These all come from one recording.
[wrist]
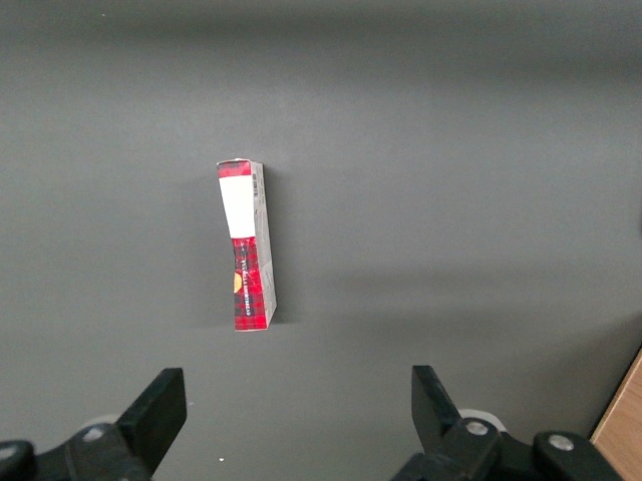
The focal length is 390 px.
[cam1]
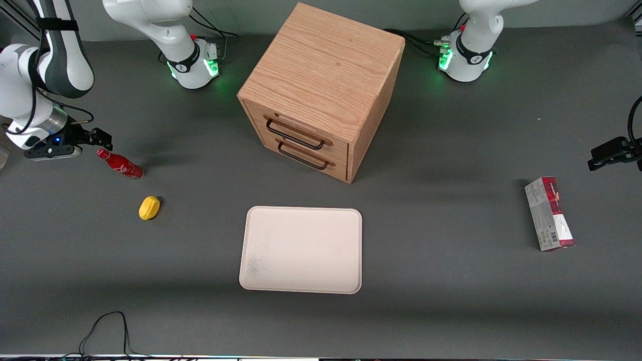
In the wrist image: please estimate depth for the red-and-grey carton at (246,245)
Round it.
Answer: About 46 cm
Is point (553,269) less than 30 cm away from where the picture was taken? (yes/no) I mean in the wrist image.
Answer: No
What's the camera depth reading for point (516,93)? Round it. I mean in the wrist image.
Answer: About 50 cm
